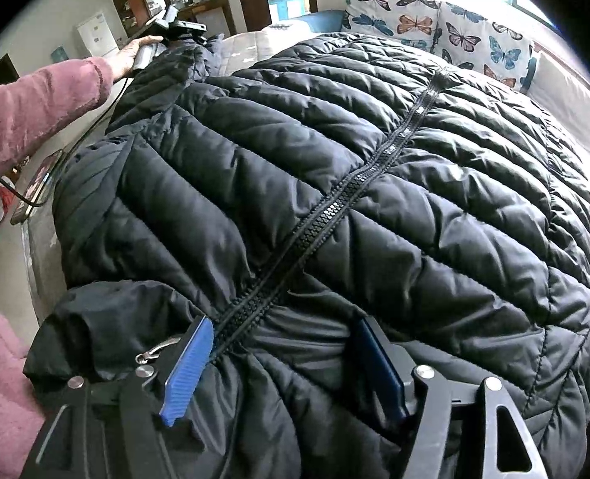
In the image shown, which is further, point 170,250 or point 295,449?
point 170,250

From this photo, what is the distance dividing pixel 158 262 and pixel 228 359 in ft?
0.21

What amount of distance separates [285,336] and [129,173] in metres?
0.15

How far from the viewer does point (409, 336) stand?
0.10 meters

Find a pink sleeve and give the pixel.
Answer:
[23,102]

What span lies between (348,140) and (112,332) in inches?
7.12

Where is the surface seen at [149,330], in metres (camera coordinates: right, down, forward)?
(-0.073, 0.046, 0.106)

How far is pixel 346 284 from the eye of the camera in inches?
4.58

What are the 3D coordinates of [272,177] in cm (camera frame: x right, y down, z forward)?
(-1.2, -3.5, 14.0)

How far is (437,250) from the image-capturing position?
0.12 m

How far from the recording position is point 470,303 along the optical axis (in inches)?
3.74

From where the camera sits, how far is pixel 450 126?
16.7cm

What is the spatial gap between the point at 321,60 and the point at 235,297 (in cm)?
24.9

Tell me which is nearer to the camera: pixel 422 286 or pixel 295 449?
pixel 295 449

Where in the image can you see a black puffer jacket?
(364, 181)

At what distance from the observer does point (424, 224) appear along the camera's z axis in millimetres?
122

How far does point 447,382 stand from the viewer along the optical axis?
0.06m

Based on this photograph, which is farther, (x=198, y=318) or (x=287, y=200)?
(x=287, y=200)

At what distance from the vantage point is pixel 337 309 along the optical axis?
0.364 ft

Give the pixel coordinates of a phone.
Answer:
[36, 189]
